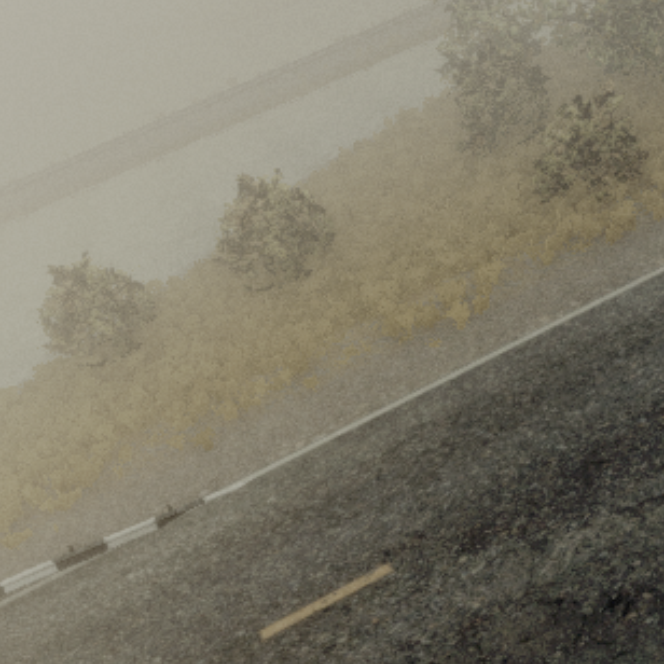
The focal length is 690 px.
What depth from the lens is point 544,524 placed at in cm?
1050

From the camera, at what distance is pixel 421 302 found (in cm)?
1713

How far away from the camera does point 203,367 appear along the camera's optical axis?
681 inches

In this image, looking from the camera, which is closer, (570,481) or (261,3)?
(570,481)

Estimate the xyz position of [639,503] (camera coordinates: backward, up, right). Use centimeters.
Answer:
(-1034, -256, 454)

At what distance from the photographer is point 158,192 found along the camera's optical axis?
33003 millimetres

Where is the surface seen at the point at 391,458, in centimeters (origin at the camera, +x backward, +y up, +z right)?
(-1271, -234, 107)

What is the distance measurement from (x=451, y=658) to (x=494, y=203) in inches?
547

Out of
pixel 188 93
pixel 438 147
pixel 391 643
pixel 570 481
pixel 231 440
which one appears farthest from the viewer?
pixel 188 93

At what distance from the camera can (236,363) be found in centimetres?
1683

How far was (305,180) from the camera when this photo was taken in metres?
27.6

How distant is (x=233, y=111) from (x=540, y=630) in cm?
3468

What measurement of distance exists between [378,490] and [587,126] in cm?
1130

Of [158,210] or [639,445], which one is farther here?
[158,210]

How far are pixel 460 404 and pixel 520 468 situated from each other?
2162mm

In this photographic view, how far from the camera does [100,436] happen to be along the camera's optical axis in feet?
52.2

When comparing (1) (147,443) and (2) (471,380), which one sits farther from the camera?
(1) (147,443)

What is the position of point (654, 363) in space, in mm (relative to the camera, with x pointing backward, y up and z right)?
(-12674, -583, 5775)

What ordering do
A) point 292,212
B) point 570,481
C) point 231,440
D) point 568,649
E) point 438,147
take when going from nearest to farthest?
point 568,649 → point 570,481 → point 231,440 → point 292,212 → point 438,147

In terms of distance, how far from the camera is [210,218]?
27.7 meters
